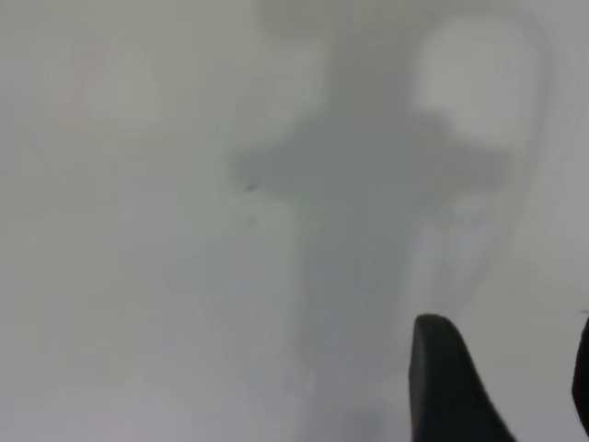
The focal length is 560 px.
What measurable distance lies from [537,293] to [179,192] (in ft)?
0.750

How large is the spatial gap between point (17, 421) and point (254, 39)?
0.321 m

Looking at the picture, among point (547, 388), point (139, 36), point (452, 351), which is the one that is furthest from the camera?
point (547, 388)

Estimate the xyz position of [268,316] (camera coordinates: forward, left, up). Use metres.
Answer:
(0.370, 0.021, -0.058)

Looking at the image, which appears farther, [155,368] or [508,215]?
[155,368]

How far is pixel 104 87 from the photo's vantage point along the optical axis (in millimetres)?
340

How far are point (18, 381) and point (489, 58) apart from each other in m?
0.377

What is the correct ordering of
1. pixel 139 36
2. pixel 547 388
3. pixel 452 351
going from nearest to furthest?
pixel 452 351
pixel 139 36
pixel 547 388

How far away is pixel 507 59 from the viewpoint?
0.308m

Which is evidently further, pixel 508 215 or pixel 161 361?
pixel 161 361

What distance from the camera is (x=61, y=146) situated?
1.162 feet

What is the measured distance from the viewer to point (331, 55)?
31.9 cm

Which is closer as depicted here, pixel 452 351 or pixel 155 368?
pixel 452 351

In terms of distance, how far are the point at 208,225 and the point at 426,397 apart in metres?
0.277

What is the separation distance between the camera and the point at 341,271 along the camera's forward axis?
13.99 inches

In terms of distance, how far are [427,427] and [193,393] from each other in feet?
1.090

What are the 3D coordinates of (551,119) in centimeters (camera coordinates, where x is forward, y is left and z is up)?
(31.5, -13.9, 6.0)

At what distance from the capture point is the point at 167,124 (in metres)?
0.342

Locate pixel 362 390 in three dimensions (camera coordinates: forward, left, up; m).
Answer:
(0.377, -0.041, -0.109)

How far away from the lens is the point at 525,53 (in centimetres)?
30.7

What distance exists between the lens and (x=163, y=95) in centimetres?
33.7

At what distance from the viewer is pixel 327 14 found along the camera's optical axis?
31.3cm

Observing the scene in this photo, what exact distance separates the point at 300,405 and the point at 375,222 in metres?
0.139
